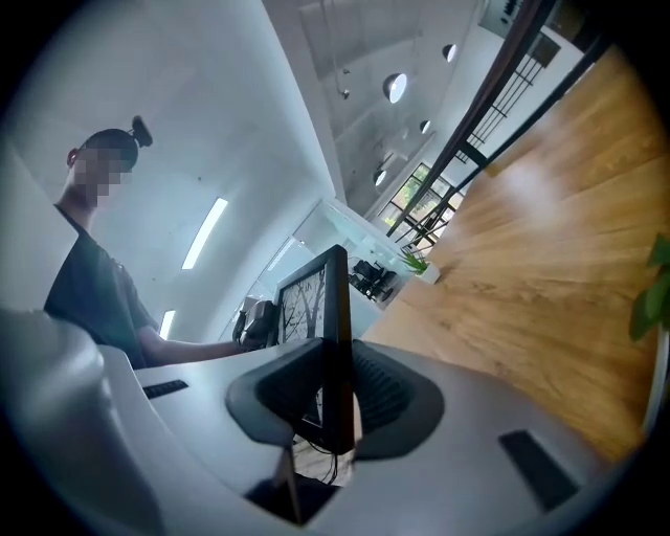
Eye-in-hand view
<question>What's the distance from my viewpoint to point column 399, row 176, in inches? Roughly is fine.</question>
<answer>190 in</answer>
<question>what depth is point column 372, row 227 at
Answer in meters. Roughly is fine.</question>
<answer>2.64 m</answer>
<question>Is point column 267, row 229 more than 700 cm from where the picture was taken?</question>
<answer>no</answer>
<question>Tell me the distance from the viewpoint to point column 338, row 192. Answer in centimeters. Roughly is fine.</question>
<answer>265 cm</answer>
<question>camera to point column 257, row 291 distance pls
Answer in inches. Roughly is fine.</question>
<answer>112 in</answer>
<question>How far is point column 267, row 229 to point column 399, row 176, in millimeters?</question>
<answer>4615 mm</answer>
